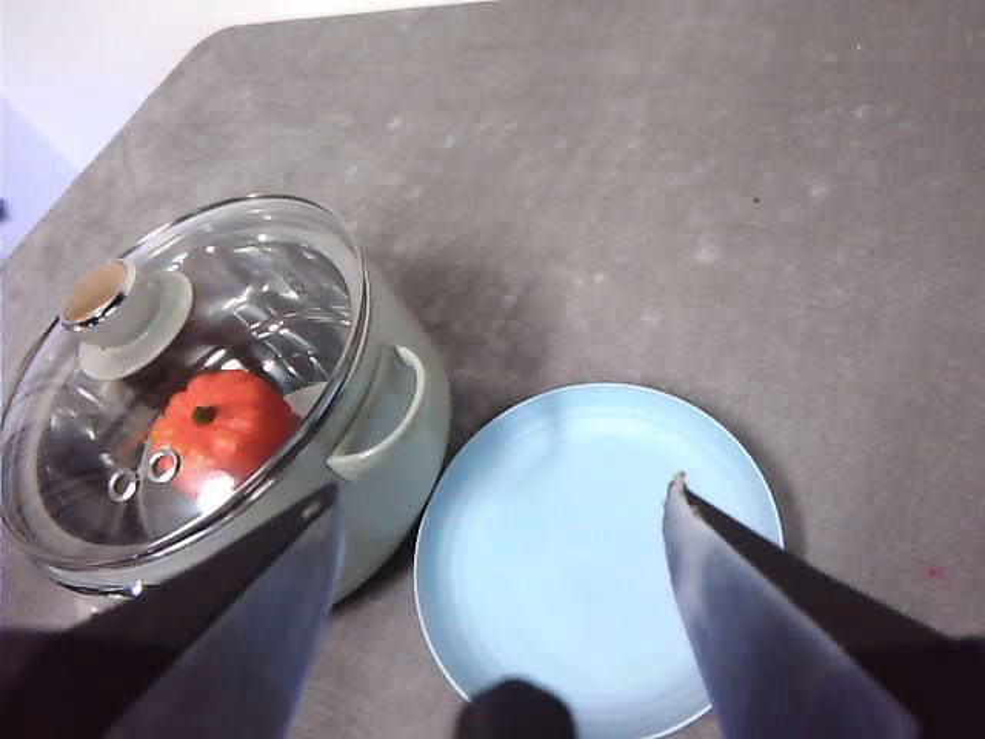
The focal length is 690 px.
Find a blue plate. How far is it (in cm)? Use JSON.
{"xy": [591, 538], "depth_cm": 39.7}
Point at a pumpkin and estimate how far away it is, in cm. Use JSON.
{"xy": [222, 425], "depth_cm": 39.7}
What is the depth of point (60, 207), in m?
0.832
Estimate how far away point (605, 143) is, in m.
0.579
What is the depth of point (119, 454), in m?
0.432
